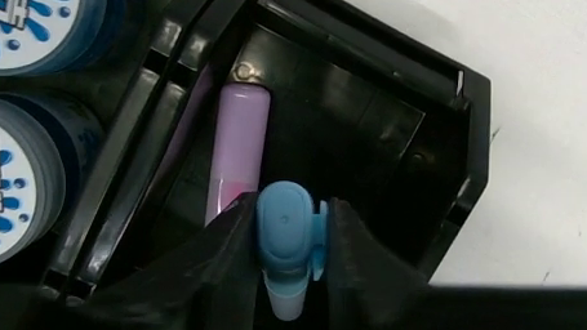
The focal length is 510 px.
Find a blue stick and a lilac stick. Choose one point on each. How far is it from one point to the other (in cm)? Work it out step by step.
Blue stick: at (289, 255), depth ≈ 12.8 cm
Lilac stick: at (239, 148), depth ≈ 23.8 cm
Gap in the image plane ≈ 4.0 cm
Depth gap = 23.8 - 12.8 = 11.0 cm
Distance = √(gap in the image plane² + depth gap²) = √(4.0² + 11.0²) = 11.7 cm
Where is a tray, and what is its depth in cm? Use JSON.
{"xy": [352, 50], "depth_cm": 21.1}
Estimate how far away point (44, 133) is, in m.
0.195
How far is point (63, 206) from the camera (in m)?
0.200
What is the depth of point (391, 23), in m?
0.251
